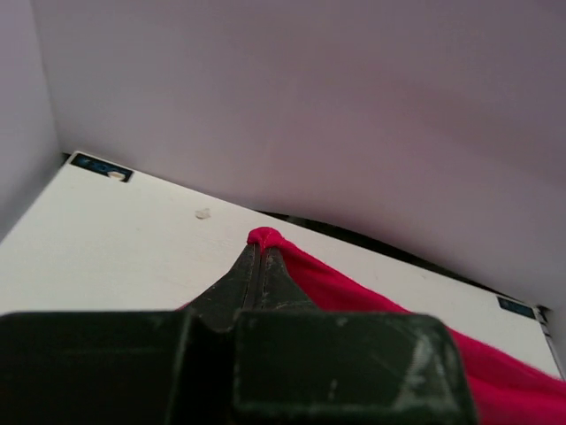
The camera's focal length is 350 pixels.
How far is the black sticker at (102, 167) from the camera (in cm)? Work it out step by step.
True span ≈ 10.8 cm
Edge pixels: (74, 158), (130, 177)
Span in the image = √((130 − 74)² + (177 − 158)²) = 59 px
Depth = focal length × true span ÷ span in the image = 350 × 10.8 ÷ 59 = 64.1 cm
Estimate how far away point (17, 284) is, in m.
0.490
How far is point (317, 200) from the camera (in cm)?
73.7
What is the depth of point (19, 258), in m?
0.513
